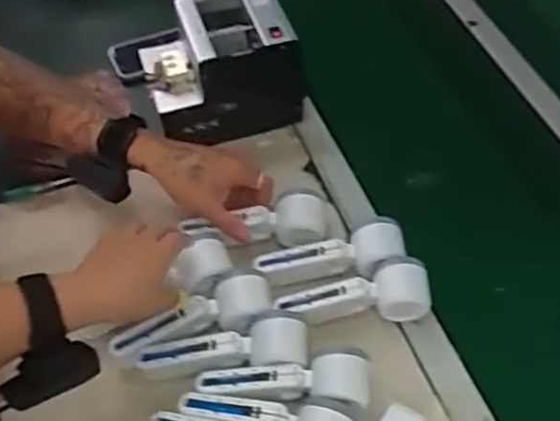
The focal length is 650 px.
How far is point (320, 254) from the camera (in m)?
0.717
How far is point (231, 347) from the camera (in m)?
0.651
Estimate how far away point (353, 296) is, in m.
0.697
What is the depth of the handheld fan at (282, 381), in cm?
66.4
